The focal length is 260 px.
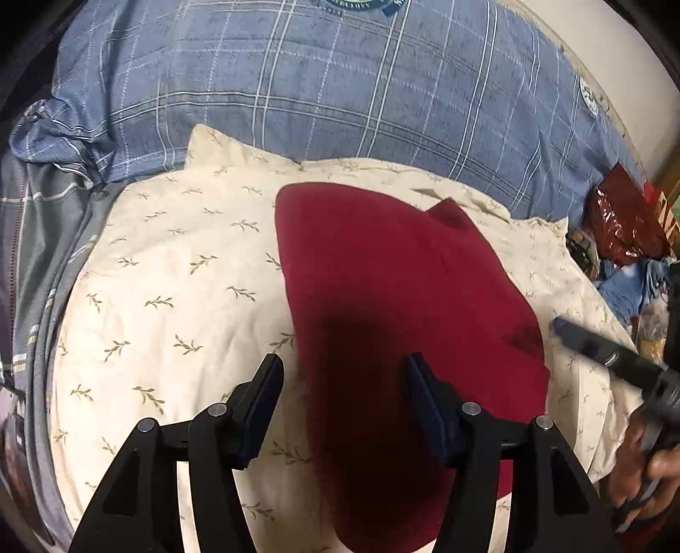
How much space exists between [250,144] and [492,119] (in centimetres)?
37.0

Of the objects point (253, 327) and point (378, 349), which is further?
point (253, 327)

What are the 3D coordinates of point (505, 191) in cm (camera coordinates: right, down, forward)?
(28.7, -17.5, 37.7)

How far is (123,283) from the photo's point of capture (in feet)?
0.521

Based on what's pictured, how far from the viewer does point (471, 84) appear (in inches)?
10.65

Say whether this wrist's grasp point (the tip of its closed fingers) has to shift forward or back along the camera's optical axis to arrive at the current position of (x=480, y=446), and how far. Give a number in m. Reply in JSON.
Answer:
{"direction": "back", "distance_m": 0.073}

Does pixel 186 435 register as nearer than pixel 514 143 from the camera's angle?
Yes

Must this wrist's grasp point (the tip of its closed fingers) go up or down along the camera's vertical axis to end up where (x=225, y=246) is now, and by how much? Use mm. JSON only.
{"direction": "up", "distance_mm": 72}

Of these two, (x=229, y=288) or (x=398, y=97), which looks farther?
(x=398, y=97)

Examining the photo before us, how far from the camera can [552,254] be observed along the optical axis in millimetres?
394

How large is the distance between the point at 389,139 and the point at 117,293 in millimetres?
363

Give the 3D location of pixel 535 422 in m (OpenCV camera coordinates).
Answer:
(0.064, 0.044, 0.062)

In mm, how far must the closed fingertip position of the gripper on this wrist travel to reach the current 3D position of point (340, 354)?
6

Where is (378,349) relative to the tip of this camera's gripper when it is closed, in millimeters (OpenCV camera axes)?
(19, -3, 8)

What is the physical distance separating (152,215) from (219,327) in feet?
0.527

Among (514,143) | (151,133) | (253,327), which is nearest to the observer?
(253,327)

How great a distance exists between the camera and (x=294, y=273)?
0.171m

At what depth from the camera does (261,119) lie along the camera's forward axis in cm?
27.4

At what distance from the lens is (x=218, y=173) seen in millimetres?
267

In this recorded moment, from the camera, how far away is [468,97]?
0.285 metres

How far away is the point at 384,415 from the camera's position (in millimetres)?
117

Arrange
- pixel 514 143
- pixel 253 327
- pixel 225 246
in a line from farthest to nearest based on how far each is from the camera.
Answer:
pixel 514 143
pixel 225 246
pixel 253 327

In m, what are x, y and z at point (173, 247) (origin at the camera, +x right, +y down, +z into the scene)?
(-0.147, -0.037, 0.192)

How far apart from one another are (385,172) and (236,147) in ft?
0.664

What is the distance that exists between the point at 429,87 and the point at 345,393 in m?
0.390

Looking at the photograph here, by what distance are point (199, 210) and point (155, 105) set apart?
0.200m

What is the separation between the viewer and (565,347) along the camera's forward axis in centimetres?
23.9
